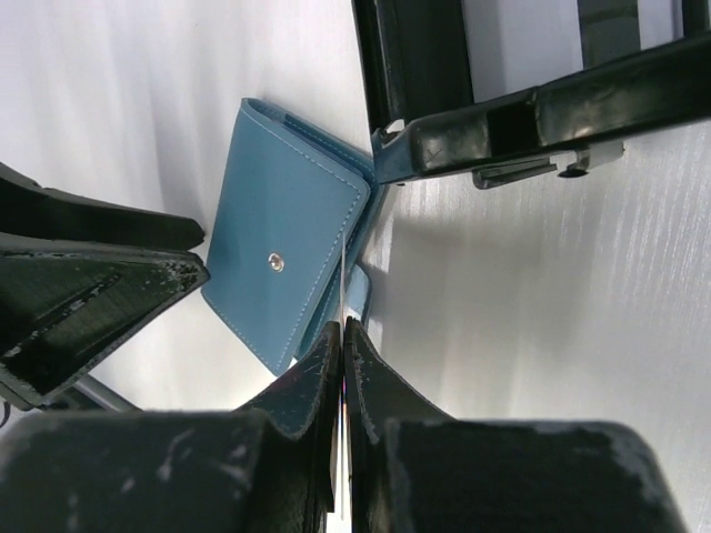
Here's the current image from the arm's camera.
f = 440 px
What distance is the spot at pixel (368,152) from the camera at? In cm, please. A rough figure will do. It's about 17 cm away.
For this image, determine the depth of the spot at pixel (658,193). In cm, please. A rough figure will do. The spot at pixel (658,193) sits about 12 cm away.
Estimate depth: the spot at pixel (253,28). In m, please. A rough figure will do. The spot at pixel (253,28) sits about 0.19 m away.
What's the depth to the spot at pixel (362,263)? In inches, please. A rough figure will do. It's roughly 7 in from the lens.
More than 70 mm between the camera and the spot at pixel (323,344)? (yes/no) Yes
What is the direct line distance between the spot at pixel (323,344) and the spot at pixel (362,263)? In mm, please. Around 72 mm.
